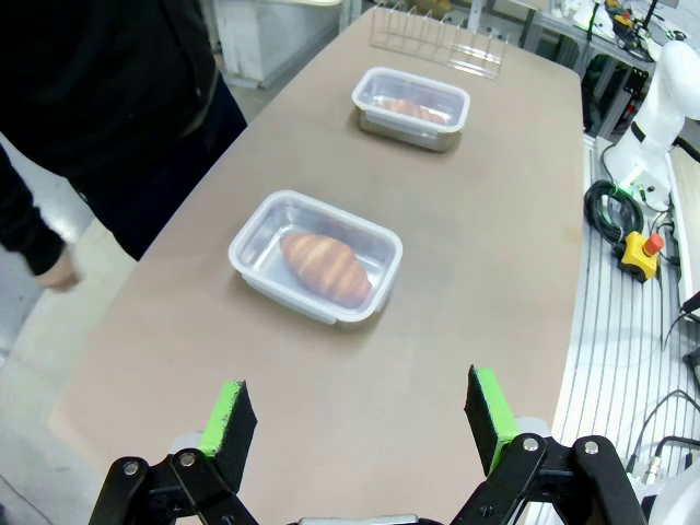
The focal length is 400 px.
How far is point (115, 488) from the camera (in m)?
0.080
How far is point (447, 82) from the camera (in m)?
0.760
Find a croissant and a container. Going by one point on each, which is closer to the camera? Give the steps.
Croissant: at (324, 263), depth ≈ 47.3 cm
Container: at (288, 212), depth ≈ 53.4 cm
Depths: 47.3 < 53.4
Closer: croissant
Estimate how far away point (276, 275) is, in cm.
51.6
